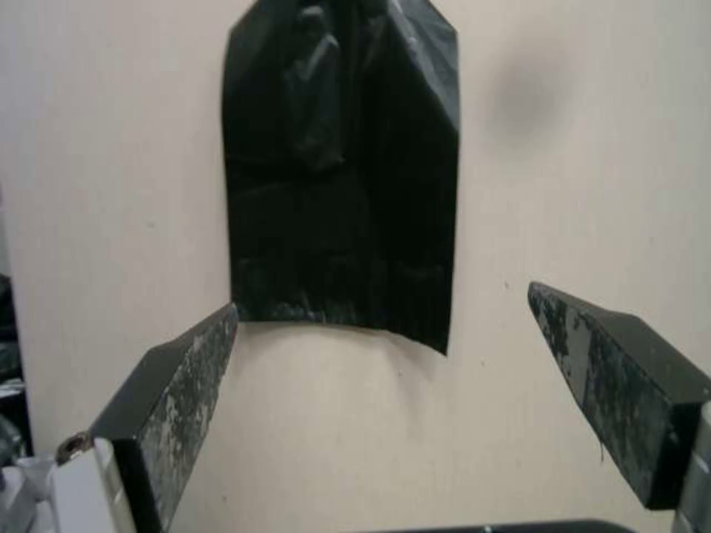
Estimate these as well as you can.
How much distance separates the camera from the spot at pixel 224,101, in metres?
0.446
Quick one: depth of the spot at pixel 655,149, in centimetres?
39.0
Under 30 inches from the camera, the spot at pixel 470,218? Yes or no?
yes
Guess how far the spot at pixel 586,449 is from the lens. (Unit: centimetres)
45.2
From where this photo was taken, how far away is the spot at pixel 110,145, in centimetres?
52.3
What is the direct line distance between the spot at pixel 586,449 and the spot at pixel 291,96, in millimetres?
492
